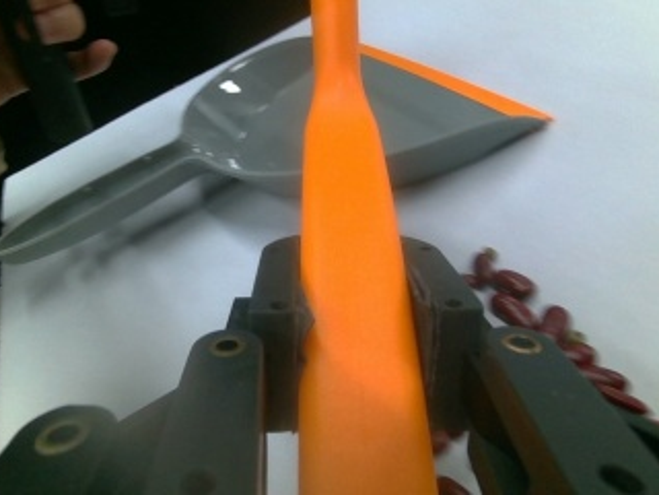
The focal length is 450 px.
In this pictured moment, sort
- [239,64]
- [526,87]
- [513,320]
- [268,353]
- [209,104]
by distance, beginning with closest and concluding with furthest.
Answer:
[268,353]
[513,320]
[526,87]
[209,104]
[239,64]

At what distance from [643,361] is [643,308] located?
0.019 meters

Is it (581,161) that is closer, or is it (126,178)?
(581,161)

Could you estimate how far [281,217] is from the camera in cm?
22.0

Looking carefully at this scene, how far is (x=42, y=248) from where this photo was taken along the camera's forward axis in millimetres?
208

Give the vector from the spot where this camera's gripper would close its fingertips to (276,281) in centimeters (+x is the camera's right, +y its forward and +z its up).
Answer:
(-1.3, -2.9, 0.0)

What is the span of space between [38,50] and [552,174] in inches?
9.58

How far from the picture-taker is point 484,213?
185 mm

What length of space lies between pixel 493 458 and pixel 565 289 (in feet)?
0.341

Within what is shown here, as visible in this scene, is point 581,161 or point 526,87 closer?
point 581,161

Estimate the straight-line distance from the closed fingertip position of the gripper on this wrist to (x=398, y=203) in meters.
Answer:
0.099

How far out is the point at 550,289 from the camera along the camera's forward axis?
0.506 ft

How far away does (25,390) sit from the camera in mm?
189

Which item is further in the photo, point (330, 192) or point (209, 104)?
point (209, 104)

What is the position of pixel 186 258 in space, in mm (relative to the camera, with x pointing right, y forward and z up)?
(-71, 219, -6)

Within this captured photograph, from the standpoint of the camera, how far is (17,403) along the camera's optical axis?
18.5cm

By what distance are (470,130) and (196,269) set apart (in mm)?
138

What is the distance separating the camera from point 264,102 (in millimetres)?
297

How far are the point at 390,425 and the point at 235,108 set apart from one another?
250 mm

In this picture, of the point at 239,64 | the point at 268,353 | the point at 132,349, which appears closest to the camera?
the point at 268,353

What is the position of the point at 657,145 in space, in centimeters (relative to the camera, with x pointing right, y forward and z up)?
(13.1, 18.5, 4.1)

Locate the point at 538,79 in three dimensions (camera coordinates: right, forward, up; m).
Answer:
(0.110, 0.240, 0.088)

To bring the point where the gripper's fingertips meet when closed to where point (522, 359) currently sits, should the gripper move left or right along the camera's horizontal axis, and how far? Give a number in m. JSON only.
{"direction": "right", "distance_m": 0.025}

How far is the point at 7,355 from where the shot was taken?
0.208 meters

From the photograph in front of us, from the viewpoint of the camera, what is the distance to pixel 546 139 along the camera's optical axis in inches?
8.10

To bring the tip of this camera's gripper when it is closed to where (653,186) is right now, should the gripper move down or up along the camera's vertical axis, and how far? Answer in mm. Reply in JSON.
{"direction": "up", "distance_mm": 29}
